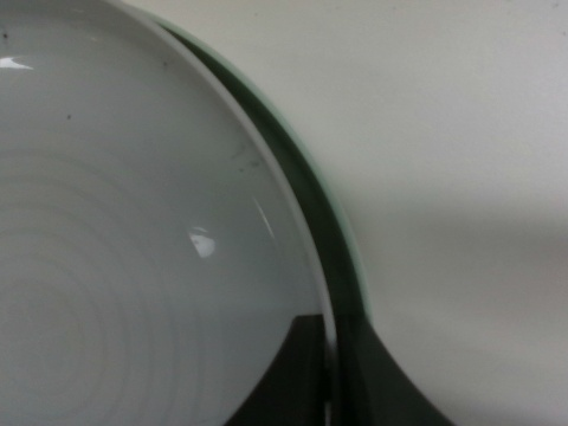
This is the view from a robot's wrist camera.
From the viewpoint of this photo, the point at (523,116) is thirteen centimetres away.
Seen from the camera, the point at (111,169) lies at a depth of thirteen centimetres.
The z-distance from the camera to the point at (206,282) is thirteen centimetres.
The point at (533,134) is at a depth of thirteen centimetres.
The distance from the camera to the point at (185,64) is thirteen centimetres.
